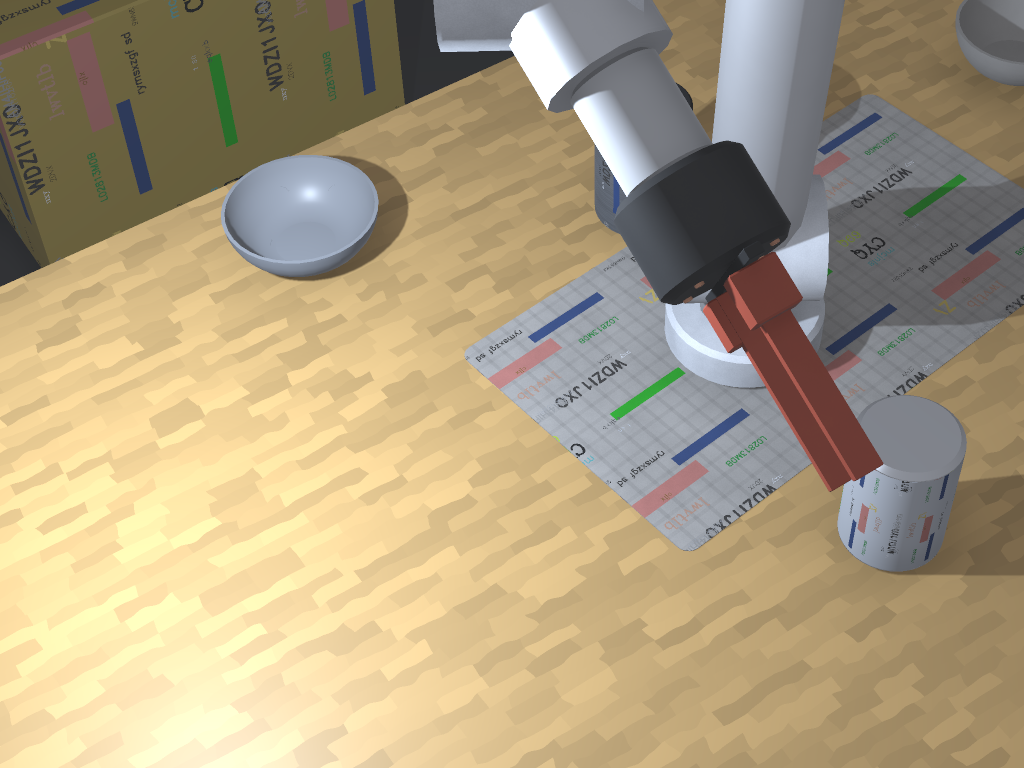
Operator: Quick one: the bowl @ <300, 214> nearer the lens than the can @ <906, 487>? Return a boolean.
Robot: false
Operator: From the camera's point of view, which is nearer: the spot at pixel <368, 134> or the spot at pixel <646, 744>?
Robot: the spot at pixel <646, 744>
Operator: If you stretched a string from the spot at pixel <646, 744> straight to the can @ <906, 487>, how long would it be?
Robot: roughly 238 mm
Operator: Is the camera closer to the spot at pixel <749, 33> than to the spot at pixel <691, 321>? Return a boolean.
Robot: true
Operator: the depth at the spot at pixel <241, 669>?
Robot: roughly 1183 mm
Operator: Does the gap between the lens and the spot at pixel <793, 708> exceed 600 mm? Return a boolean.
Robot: true
